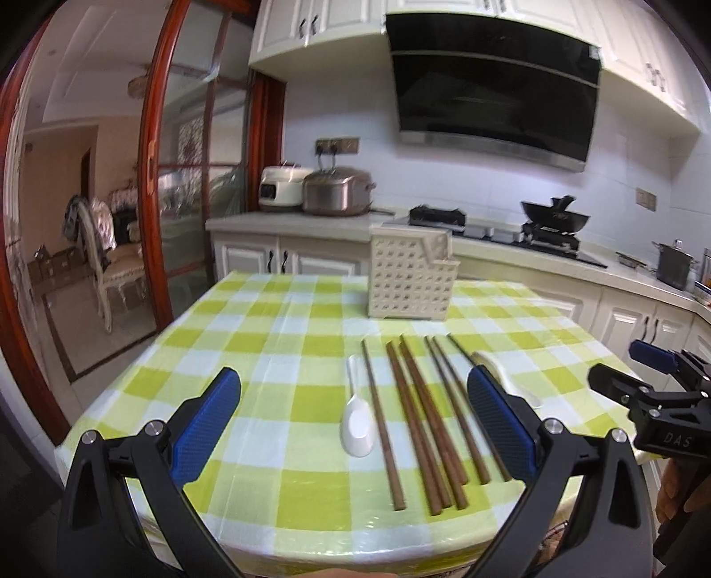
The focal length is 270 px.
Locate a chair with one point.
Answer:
(102, 267)

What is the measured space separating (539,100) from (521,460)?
49.80 inches

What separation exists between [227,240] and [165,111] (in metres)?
0.695

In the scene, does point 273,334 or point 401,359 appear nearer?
point 401,359

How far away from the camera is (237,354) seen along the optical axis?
0.344 m

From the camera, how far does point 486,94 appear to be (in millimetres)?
799

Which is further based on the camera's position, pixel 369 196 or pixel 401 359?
pixel 369 196

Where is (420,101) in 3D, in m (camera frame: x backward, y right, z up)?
(-0.939, 0.281, 0.818)

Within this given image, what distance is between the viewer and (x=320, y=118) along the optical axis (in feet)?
4.263

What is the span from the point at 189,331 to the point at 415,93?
1.172 m

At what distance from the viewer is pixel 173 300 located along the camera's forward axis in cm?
110.3

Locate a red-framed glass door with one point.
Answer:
[156, 178]

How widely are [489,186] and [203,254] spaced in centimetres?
146.8

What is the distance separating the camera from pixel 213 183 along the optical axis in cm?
122.1

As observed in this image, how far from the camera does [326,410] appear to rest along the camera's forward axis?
0.872ft

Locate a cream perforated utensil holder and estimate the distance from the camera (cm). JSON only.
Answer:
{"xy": [411, 276], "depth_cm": 43.7}

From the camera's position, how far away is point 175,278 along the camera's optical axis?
1099 millimetres

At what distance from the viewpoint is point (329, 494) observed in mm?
175

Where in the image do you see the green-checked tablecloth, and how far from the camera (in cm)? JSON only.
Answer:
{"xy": [267, 338], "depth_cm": 39.0}

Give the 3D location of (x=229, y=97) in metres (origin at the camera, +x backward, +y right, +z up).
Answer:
(-1.100, -0.681, 1.064)

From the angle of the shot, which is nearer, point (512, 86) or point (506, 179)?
point (512, 86)
